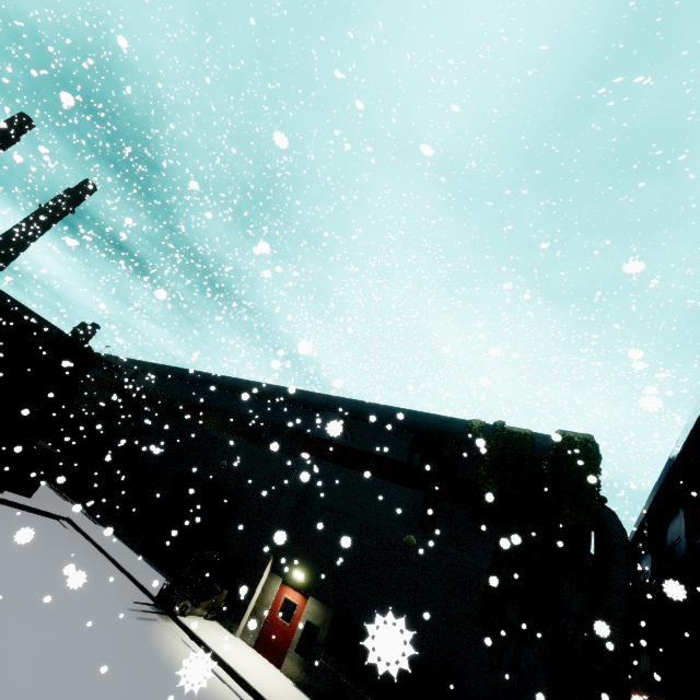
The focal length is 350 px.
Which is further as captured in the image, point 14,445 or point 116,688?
point 14,445

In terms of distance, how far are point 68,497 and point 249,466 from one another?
15.5 meters

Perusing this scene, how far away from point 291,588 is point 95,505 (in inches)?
626

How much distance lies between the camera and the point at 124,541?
19.3 meters

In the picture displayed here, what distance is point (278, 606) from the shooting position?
13906 mm

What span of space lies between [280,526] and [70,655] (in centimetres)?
825

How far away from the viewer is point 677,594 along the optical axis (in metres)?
3.35

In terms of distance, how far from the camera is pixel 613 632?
10469mm

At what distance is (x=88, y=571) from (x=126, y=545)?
19.1 feet

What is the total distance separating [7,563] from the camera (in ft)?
36.6

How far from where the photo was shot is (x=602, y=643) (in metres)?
10.4

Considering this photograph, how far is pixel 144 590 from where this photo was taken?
14.0m

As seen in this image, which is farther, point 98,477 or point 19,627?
point 98,477

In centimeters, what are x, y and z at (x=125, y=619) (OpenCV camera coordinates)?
(-729, 875, 1136)

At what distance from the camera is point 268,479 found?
17859mm

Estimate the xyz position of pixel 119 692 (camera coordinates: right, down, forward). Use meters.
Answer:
(-5.18, 7.71, 7.87)

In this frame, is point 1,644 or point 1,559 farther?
point 1,559

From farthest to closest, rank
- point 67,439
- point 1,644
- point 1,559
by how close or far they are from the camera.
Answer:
point 67,439 → point 1,559 → point 1,644

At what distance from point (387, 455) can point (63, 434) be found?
29194 mm

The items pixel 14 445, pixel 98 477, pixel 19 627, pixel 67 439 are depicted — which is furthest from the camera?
pixel 98 477

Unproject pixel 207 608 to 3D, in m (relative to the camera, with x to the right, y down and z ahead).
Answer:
(-5.65, 10.24, 13.86)

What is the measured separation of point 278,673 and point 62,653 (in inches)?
284

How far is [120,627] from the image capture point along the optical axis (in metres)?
10.7
